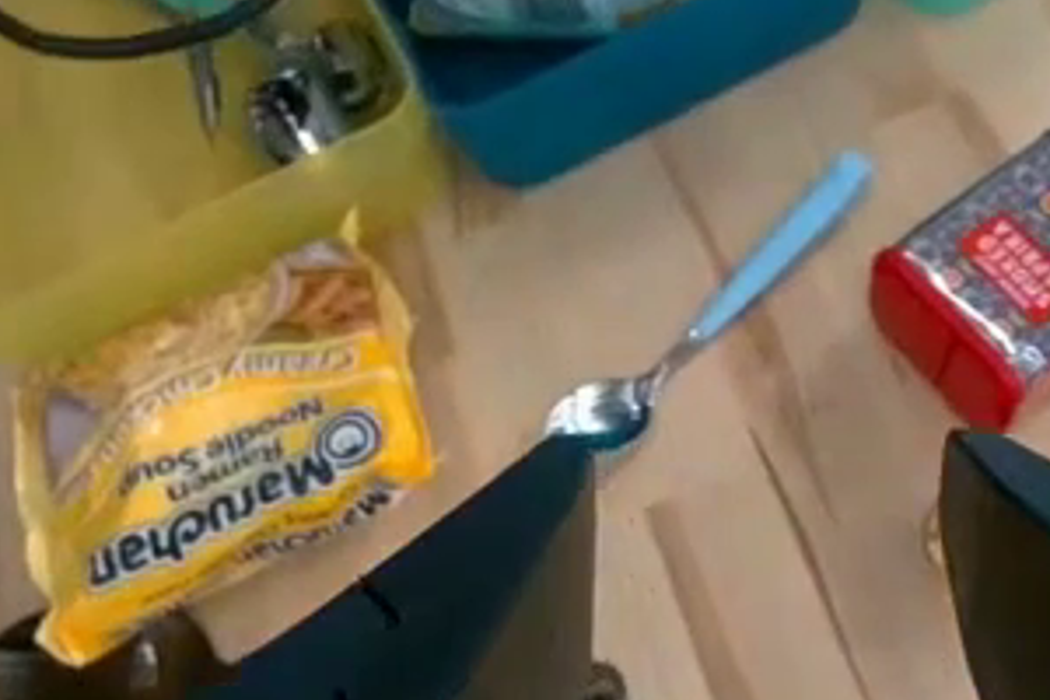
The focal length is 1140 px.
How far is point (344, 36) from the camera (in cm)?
47.5
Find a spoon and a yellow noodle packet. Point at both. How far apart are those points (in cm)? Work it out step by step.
Spoon: pixel (614, 418), depth ≈ 38.5 cm
Yellow noodle packet: pixel (218, 435), depth ≈ 36.3 cm
Offset across the image ≈ 12.5 cm
Depth offset = 38.5 − 36.3 = 2.2 cm
Distance = √(offset across the image² + depth offset²) = √(12.5² + 2.2²) = 12.7 cm
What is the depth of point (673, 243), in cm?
43.0
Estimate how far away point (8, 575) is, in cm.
39.8
